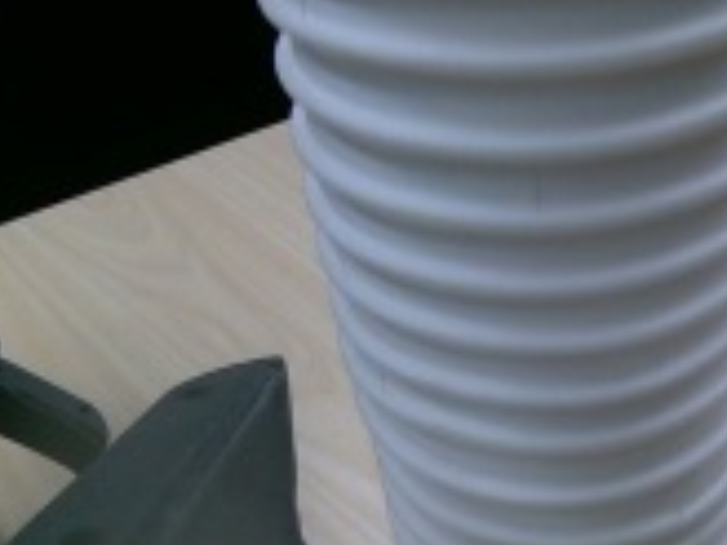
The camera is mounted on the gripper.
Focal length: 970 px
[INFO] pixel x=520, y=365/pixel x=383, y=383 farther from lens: pixel x=383, y=383
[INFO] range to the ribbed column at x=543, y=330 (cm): 15.3
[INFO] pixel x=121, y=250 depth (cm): 50.6
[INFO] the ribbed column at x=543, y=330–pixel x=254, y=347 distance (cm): 27.4
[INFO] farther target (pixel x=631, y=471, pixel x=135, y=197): pixel x=135, y=197
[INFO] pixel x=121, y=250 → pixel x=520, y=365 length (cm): 37.8
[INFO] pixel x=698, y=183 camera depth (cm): 14.0
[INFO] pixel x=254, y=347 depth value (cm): 41.6
